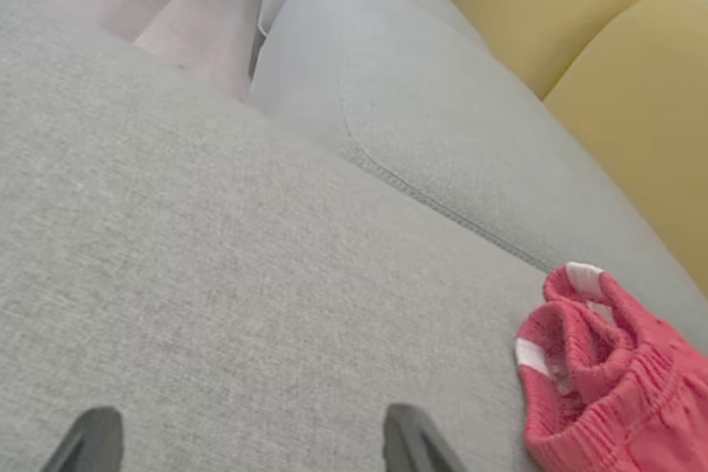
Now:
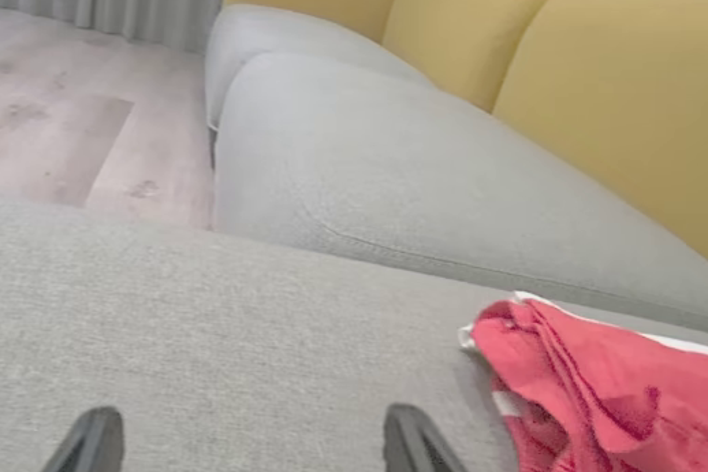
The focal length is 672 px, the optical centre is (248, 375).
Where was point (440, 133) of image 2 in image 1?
[494, 100]
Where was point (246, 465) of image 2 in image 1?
[262, 330]
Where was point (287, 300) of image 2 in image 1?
[327, 193]
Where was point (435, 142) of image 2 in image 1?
[487, 107]
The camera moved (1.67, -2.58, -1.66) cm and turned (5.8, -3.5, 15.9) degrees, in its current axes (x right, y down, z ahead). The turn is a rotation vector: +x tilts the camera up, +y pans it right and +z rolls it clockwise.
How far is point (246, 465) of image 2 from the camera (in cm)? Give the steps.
Same point in image 1: (262, 330)
Lens distortion: small
Without the rotation = (262, 330) rotated by (-5.8, 3.5, -15.9) degrees = (299, 389)
Disparity in y = 389 - 465 = -76 px
Pixels from centre = 389 - 375 = 14 px
Depth = (focal length * move down - pixels from centre * move ahead) / disparity = (672 * (-2.58) - 14 * (-1.66)) / (-76) = (-1733.76 - (-23.24)) / (-76) = -1710.52 / (-76) = 22.5 cm
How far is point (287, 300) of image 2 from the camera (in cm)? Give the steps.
Same point in image 1: (327, 193)
Lens distortion: small
Without the rotation = (327, 193) rotated by (-5.8, 3.5, -15.9) degrees = (323, 243)
Disparity in y = 243 - 300 = -57 px
Pixels from centre = 243 - 375 = -132 px
Depth = (focal length * move down - pixels from centre * move ahead) / disparity = (672 * (-2.58) - (-132) * (-1.66)) / (-57) = (-1733.76 - 219.12) / (-57) = -1952.88 / (-57) = 34.3 cm
